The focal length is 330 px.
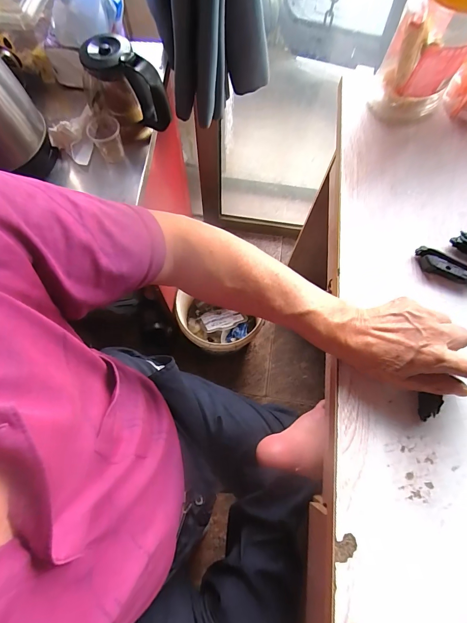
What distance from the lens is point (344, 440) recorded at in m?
0.36

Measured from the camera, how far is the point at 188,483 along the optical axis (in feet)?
1.53

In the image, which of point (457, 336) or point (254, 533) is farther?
point (254, 533)

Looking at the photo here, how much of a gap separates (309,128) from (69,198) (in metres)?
1.16

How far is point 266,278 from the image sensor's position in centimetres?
36.3

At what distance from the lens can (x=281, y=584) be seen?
1.558 ft

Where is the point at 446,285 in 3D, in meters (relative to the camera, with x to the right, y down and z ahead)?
(0.264, -0.034, 0.421)

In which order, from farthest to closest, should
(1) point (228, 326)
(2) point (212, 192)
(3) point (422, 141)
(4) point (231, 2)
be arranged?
(1) point (228, 326) → (2) point (212, 192) → (3) point (422, 141) → (4) point (231, 2)

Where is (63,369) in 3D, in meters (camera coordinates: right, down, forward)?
(-0.126, 0.042, 0.241)

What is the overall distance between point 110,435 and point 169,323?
820 millimetres

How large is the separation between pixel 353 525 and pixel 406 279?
11.34 inches

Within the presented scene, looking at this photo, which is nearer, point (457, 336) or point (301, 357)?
point (457, 336)

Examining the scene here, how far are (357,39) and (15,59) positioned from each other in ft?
5.84

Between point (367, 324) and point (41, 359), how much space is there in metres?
0.31

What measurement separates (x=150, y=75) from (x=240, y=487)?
0.66 meters

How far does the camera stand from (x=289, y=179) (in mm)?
1364

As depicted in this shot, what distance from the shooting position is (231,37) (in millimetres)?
482

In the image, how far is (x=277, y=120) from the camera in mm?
1201

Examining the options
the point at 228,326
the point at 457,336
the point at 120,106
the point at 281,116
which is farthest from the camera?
the point at 281,116

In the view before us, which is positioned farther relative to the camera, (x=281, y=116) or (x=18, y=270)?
(x=281, y=116)

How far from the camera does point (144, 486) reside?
0.33 metres

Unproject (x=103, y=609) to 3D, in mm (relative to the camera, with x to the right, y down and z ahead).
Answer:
(-102, 231, 261)

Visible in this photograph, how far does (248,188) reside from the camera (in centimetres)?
125.5
